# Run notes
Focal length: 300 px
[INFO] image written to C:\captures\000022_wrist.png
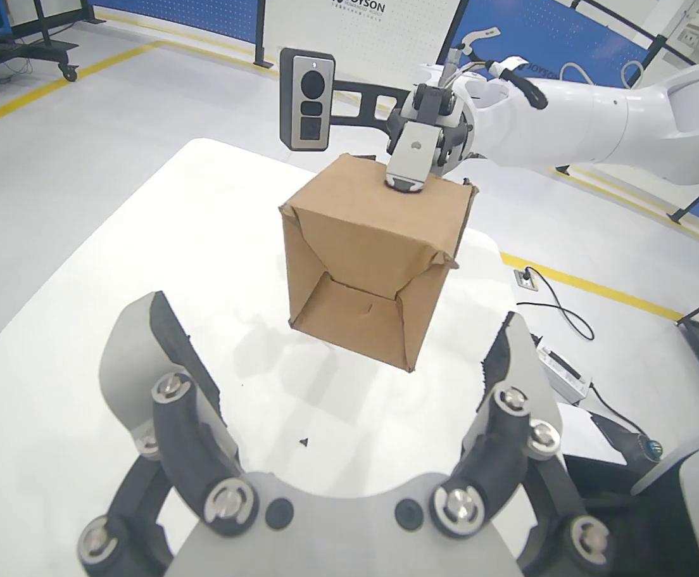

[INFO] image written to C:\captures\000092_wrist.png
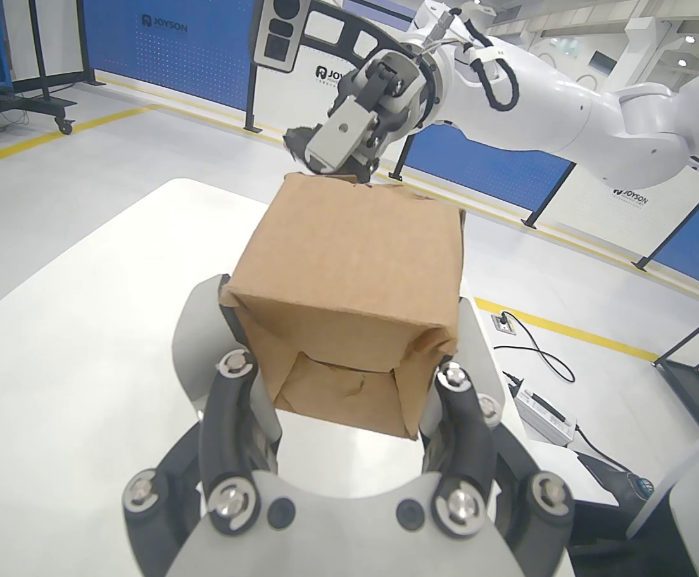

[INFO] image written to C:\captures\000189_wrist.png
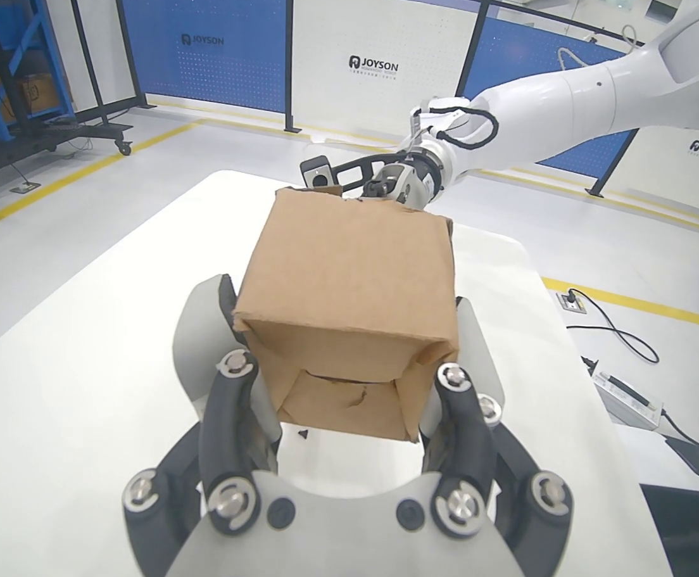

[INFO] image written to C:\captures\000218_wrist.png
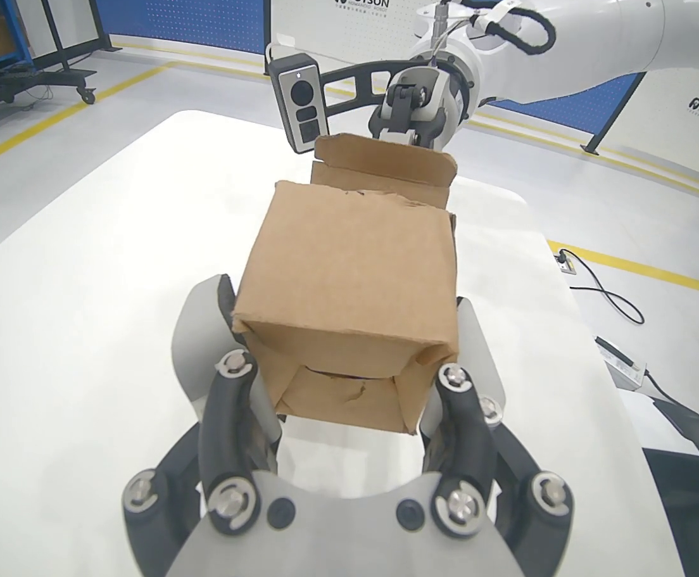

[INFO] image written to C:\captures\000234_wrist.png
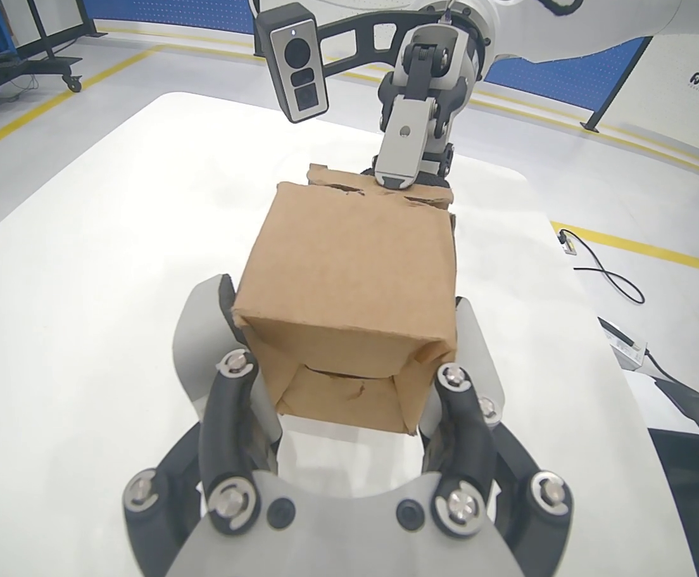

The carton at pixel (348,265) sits 10 centimeters from the camera.
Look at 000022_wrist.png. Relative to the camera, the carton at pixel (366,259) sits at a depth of 14 centimeters.
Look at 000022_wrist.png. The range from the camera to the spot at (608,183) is 301 centimeters.
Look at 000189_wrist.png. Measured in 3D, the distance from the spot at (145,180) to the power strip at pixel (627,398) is 256 centimeters.
